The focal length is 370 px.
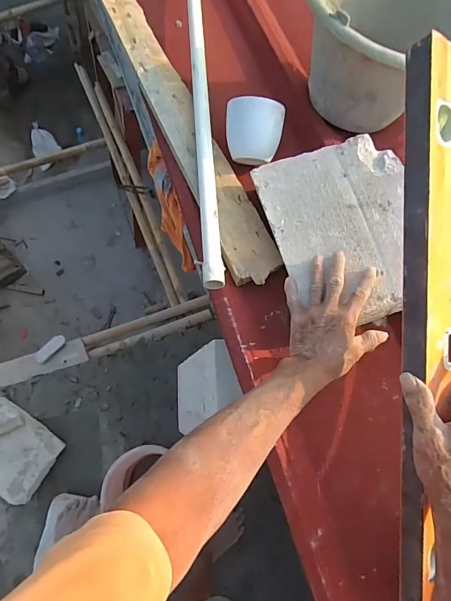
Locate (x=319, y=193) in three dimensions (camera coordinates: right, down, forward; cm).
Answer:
(13.5, -15.3, 53.6)

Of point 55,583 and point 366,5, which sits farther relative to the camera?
point 366,5

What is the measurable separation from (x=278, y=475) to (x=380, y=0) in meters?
0.795

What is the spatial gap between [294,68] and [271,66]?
46 mm

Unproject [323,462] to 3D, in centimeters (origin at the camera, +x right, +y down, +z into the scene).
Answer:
(13.0, 21.3, 48.7)

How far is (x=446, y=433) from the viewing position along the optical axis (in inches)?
12.80

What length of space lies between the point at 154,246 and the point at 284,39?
1953 millimetres

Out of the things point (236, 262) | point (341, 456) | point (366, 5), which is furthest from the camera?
point (366, 5)

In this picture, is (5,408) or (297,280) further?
(5,408)

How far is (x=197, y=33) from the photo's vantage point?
0.726 metres

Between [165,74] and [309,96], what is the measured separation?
0.896 feet

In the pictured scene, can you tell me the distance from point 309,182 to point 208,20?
52.0 centimetres

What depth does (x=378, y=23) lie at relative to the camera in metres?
0.677

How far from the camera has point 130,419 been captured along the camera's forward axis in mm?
1232

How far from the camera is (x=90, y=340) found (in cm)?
243.4

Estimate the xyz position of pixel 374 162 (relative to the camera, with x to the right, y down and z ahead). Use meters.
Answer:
(0.214, -0.198, 0.532)

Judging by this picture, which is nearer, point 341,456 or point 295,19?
point 341,456

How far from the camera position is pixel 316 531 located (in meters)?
0.455

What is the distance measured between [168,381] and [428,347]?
1020 mm

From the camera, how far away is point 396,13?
64.7 centimetres

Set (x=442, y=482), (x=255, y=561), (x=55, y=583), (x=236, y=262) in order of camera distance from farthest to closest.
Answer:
(x=255, y=561), (x=236, y=262), (x=442, y=482), (x=55, y=583)

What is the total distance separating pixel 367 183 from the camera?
52.2cm

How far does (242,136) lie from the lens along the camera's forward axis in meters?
0.616
